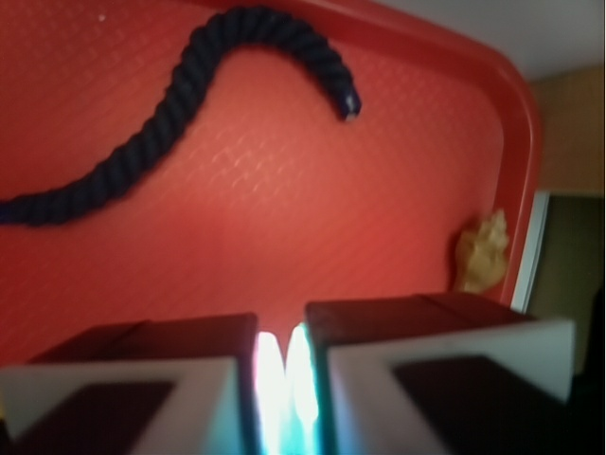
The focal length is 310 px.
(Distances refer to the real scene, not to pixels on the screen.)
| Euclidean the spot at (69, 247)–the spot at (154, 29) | 11.9 centimeters |
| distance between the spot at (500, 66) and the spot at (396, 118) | 7.5 centimeters |
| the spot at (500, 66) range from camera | 18.2 centimeters |
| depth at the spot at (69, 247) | 15.4 centimeters |
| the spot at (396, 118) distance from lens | 18.8 centimeters |
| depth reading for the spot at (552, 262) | 22.0 centimeters |
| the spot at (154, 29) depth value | 15.0 centimeters |
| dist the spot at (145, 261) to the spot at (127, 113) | 7.6 centimeters |
